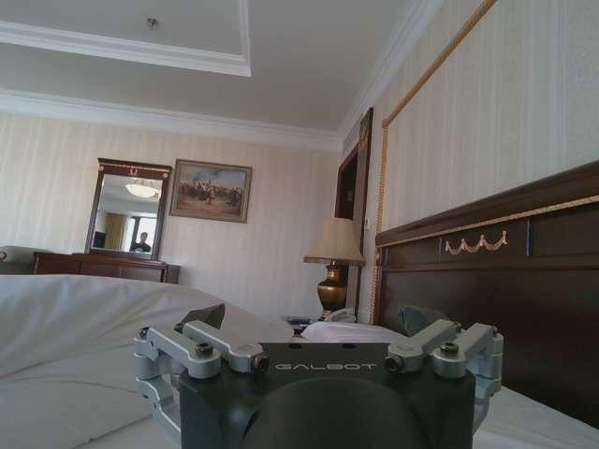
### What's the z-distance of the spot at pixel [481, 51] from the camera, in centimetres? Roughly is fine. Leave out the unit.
135

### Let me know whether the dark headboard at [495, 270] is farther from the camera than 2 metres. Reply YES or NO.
NO

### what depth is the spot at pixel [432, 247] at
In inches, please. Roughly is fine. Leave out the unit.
58

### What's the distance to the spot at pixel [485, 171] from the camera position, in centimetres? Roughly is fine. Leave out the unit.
124

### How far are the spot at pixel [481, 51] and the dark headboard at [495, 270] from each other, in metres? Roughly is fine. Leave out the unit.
0.83

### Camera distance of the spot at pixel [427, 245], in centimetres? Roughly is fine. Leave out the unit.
152

